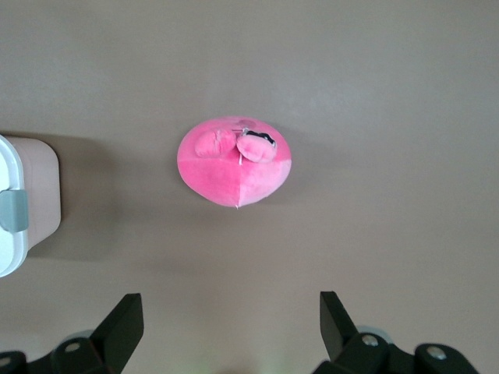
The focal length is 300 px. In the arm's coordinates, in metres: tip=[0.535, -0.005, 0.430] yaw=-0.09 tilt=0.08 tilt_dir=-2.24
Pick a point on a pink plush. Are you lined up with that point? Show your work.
Pink plush: pixel (232, 159)
Where the gripper would land: (250, 191)
Offset right in the image ≈ -0.025 m
Offset up in the image ≈ 0.051 m
Image right, in the arm's axes = (cos(yaw), sin(yaw)) = (cos(-0.09), sin(-0.09)) = (0.996, -0.090)
Image up, in the arm's axes = (-sin(yaw), cos(yaw)) = (0.090, 0.996)
Move = offset right × image right + offset up × image up = -0.025 × (0.996, -0.090) + 0.051 × (0.090, 0.996) = (-0.020, 0.053) m
New position = tip + move = (0.535, -0.005) + (-0.020, 0.053) = (0.515, 0.048) m
Distance to move = √((-0.020)² + 0.053²) = 0.057 m
Lined up (within 0.02 m)? 0.057 ≥ 0.02, so no
